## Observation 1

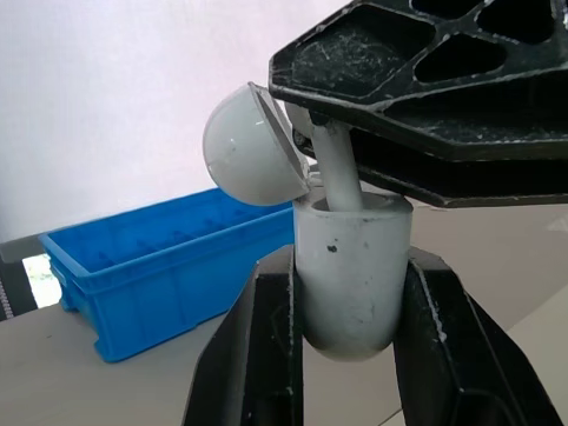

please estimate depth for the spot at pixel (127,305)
The camera sees the spot at pixel (127,305) at a depth of 41.5 centimeters.

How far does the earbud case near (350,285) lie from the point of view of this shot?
From the lens, the earbud case near (350,285) is about 7.2 centimeters away.

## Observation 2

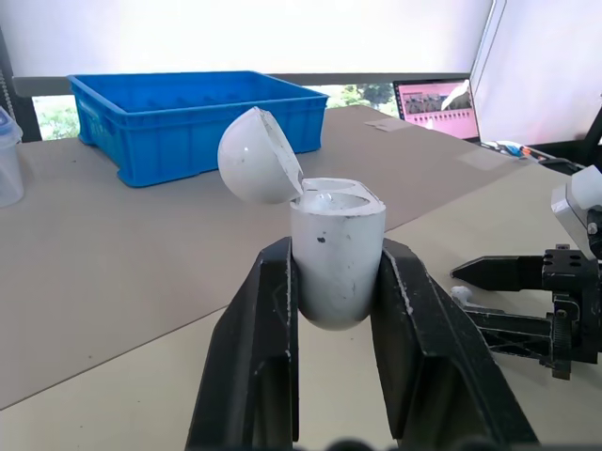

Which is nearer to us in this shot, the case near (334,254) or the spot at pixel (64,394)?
In the depth comparison of the case near (334,254) and the spot at pixel (64,394), the closer one is the case near (334,254).

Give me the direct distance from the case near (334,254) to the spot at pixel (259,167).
Between the case near (334,254) and the spot at pixel (259,167), the distance is 2.2 centimeters.

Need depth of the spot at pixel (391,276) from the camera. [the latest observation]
The depth of the spot at pixel (391,276) is 7.5 centimeters.

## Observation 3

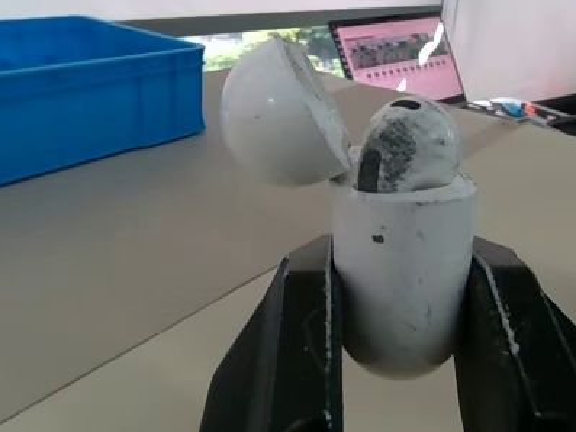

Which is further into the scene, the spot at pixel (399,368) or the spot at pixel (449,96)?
Between the spot at pixel (449,96) and the spot at pixel (399,368), the one that lies farther from the camera is the spot at pixel (449,96).

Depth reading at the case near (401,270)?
The case near (401,270) has a depth from the camera of 7.2 centimeters.

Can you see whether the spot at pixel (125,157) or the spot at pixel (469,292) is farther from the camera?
As for the spot at pixel (125,157) and the spot at pixel (469,292), the farther away is the spot at pixel (125,157).

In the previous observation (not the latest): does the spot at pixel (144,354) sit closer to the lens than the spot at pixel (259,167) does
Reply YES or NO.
NO

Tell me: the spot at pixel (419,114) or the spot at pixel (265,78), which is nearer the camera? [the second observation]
In the comparison between the spot at pixel (419,114) and the spot at pixel (265,78), the closer to the camera is the spot at pixel (265,78).

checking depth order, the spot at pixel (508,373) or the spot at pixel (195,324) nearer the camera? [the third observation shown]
The spot at pixel (508,373) and the spot at pixel (195,324) differ in depth, and the closer of them is the spot at pixel (508,373).

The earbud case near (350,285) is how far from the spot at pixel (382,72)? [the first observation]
Between the spot at pixel (382,72) and the earbud case near (350,285), the distance is 3.2 centimeters.

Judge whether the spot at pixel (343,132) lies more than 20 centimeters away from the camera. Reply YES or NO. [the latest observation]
NO

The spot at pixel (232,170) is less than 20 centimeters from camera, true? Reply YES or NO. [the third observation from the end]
YES

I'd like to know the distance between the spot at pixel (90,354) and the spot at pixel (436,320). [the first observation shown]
A string stretched from the spot at pixel (90,354) to the spot at pixel (436,320) would measure 44.0 centimeters.

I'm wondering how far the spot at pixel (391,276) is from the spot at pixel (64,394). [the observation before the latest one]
The real-world distance between the spot at pixel (64,394) and the spot at pixel (391,276) is approximately 20.1 centimeters.

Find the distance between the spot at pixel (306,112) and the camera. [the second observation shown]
The spot at pixel (306,112) is at a depth of 54.0 centimeters.

